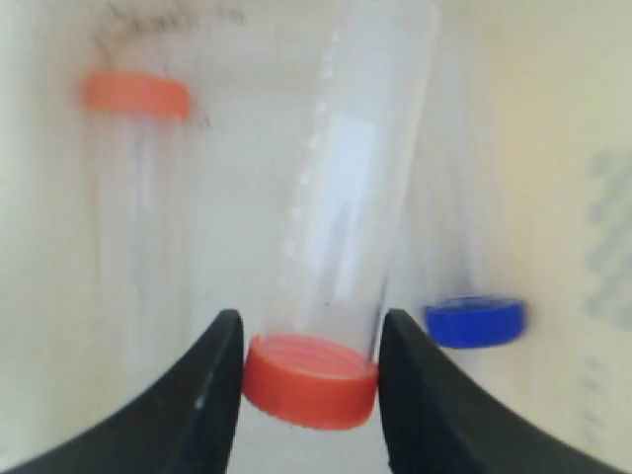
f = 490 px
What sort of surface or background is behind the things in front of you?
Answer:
They're against a pale, cream-coloured background that's quite blurry.
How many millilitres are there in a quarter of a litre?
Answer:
250 millilitres
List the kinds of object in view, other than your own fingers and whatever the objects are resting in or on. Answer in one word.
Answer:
Tubes
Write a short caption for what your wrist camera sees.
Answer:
A gripper's dark fingers are around the cap of a clear tube, with other capped tubes nearby.
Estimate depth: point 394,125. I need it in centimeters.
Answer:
17.5
